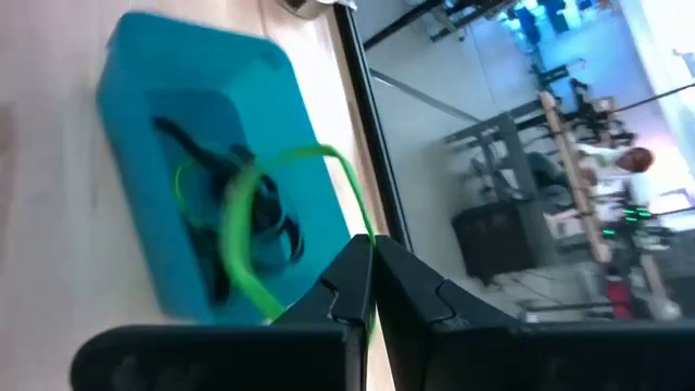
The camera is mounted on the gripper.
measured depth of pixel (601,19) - 354 centimeters
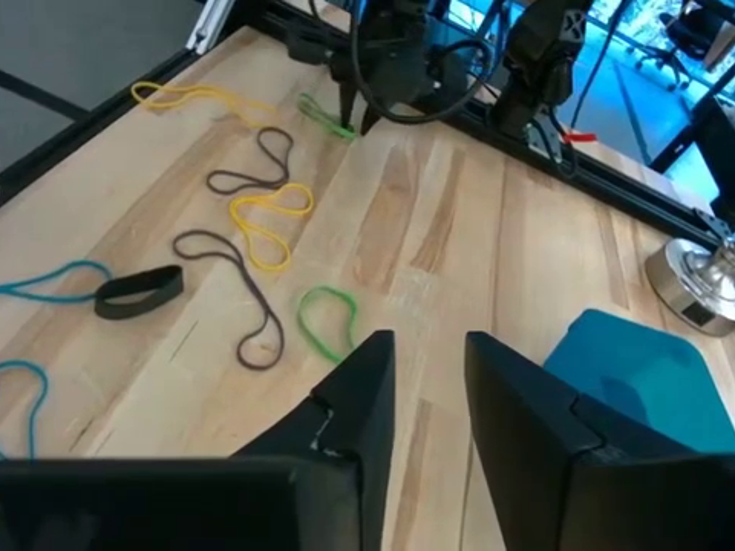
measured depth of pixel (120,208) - 38 centimeters
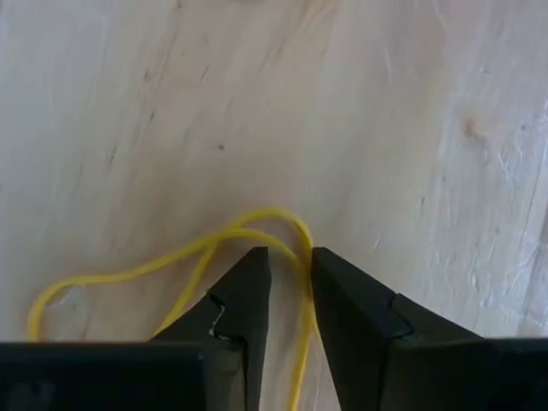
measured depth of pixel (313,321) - 11 centimeters
